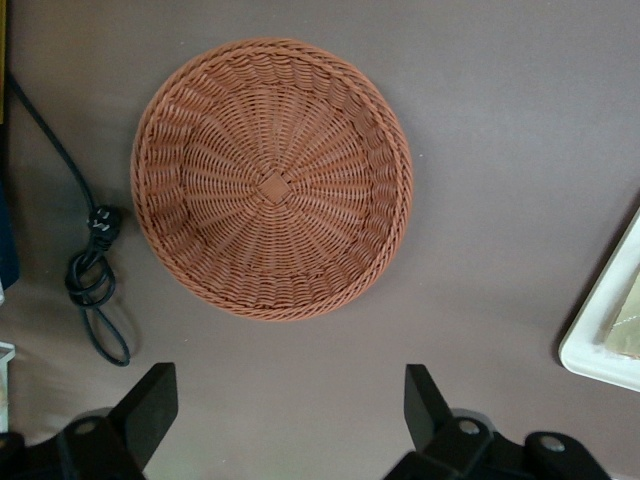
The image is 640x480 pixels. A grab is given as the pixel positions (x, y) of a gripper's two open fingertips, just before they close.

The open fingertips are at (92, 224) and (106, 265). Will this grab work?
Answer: No

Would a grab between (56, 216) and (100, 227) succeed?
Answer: No

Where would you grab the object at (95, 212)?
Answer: [[67, 249], [118, 261]]

